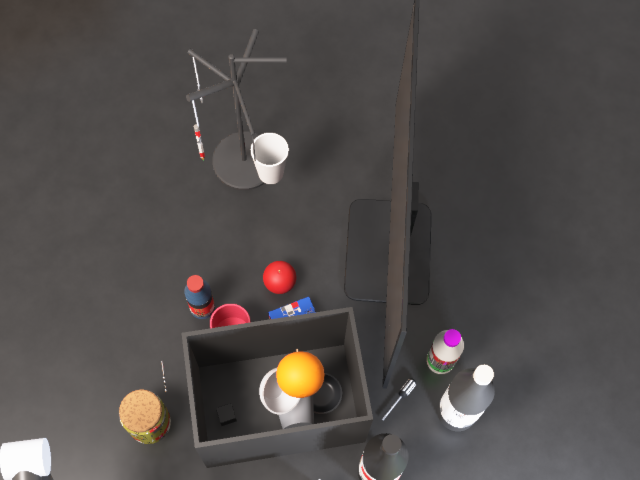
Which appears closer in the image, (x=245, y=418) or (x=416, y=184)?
(x=416, y=184)

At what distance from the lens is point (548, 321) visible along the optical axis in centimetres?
193.0

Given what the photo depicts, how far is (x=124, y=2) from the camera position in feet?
7.181

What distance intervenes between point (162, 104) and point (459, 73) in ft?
2.134

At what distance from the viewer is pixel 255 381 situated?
187.2 centimetres

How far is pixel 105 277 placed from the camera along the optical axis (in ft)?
6.391

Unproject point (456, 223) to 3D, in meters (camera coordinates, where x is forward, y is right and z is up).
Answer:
(2.004, 0.281, 0.034)

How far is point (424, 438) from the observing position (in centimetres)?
184.1

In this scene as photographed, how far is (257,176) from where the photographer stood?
202.0 cm

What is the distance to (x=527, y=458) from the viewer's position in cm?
183.0

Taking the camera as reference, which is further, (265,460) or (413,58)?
(265,460)

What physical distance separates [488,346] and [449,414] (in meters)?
0.205

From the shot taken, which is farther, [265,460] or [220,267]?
[220,267]

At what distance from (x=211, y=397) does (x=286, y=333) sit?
21.9 cm

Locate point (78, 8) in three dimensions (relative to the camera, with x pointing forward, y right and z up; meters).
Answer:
(2.181, -0.541, 0.519)

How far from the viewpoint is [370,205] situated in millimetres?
2005

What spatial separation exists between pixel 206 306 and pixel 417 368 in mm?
425
